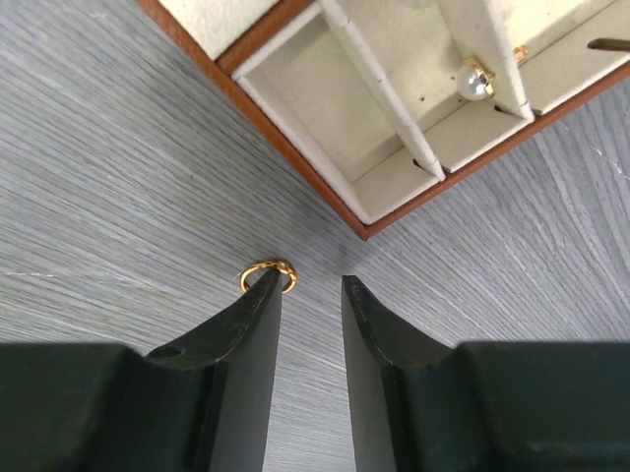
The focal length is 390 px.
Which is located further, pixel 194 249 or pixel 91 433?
pixel 194 249

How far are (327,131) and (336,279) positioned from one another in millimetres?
69

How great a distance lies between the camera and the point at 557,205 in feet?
0.494

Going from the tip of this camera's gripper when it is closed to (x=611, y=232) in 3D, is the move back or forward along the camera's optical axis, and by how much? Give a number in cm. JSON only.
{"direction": "forward", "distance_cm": 2.0}

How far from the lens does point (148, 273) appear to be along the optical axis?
137 millimetres

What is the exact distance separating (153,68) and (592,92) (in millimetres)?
105

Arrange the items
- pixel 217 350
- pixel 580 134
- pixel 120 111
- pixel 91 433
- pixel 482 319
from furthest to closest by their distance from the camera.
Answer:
pixel 482 319, pixel 580 134, pixel 120 111, pixel 217 350, pixel 91 433

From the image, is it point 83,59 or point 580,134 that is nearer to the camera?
point 83,59

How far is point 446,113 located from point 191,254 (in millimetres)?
94

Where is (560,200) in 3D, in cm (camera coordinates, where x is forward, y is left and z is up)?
(14.9, -9.5, 1.4)

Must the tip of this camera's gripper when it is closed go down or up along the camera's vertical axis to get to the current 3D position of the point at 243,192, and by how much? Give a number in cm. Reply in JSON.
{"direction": "up", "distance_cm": 3.2}

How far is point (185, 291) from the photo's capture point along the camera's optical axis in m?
0.147

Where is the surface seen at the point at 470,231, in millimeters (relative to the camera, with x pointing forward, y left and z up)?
(152, -61, 2)

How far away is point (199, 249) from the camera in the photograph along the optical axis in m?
0.134

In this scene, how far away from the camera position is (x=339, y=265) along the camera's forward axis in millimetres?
152

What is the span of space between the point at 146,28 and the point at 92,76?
18 millimetres

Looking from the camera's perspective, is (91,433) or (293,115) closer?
(91,433)

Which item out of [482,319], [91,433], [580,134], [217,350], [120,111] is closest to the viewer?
[91,433]

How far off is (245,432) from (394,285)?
0.105m

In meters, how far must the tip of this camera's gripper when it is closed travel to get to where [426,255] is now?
0.049

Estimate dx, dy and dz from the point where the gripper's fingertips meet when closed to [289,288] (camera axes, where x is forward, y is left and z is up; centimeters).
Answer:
(0.5, 0.8, -0.3)

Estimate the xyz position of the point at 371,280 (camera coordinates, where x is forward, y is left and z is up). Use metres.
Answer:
(0.162, -0.023, -0.019)

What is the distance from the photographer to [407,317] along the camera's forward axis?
7.32 inches

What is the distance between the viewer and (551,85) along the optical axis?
0.094 meters

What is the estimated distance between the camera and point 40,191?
0.108m

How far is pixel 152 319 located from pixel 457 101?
13.5cm

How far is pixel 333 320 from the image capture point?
17.7 centimetres
